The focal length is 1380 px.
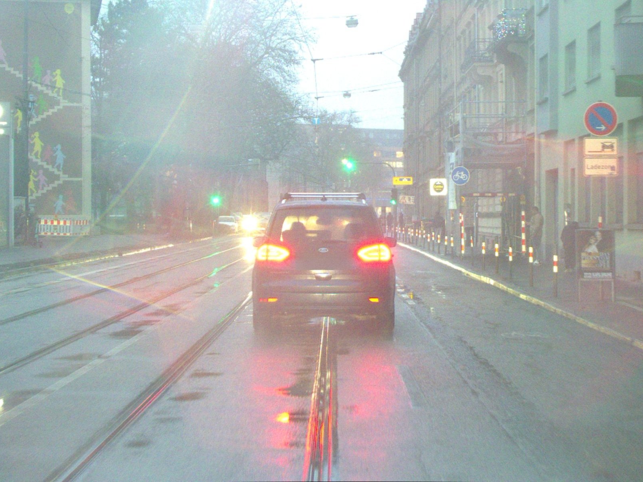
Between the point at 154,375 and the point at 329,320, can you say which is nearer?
the point at 154,375

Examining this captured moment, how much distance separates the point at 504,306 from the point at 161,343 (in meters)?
9.08

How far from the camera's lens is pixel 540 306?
2405 centimetres

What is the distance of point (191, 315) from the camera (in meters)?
16.7

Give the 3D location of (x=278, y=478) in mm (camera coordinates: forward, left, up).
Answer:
(8064, 251, -1381)

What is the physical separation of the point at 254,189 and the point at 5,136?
36.7m

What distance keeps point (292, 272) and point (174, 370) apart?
3309mm

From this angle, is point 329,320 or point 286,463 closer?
point 286,463

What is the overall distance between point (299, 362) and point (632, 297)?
9240 mm

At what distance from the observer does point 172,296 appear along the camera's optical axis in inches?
656

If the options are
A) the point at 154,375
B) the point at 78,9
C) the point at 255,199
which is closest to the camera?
the point at 154,375

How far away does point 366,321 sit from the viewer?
16789mm

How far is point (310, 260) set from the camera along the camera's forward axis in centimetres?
1660

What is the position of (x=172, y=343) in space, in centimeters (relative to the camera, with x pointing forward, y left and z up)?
(1628, 176, -120)

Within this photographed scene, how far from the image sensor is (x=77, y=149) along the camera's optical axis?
7852 cm

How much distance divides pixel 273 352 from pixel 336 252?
143 centimetres

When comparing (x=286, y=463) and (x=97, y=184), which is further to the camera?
(x=97, y=184)

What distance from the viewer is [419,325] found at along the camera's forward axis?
16.6m

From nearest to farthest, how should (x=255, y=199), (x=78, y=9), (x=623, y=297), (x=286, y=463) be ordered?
(x=286, y=463), (x=255, y=199), (x=623, y=297), (x=78, y=9)

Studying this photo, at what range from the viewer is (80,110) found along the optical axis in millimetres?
78429

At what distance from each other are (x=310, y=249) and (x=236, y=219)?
3.19 feet

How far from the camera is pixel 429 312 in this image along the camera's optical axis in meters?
16.6

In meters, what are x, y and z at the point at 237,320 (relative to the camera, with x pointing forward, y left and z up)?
(16.72, 1.02, -0.96)
